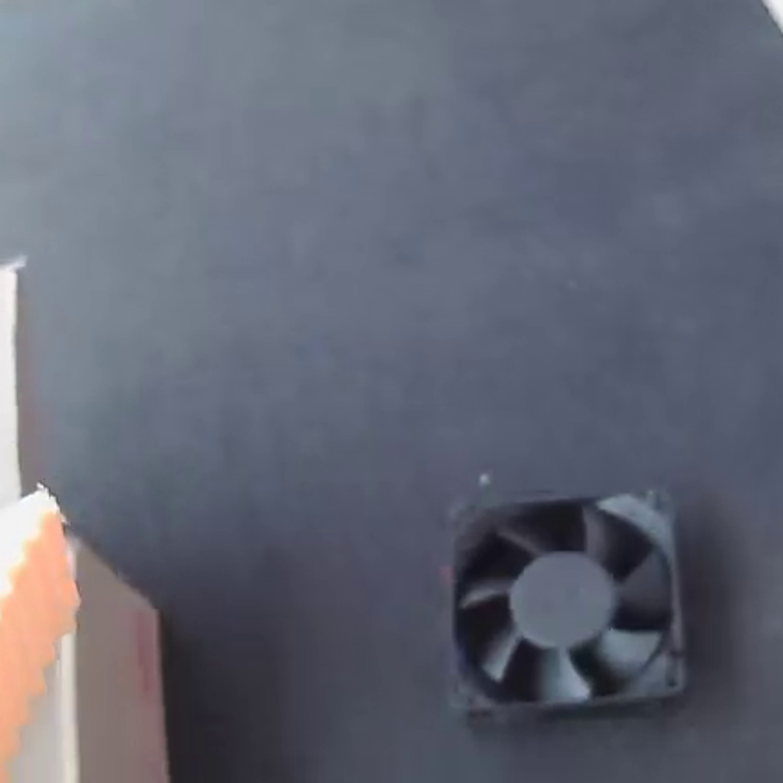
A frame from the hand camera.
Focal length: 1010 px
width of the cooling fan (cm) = 9.2
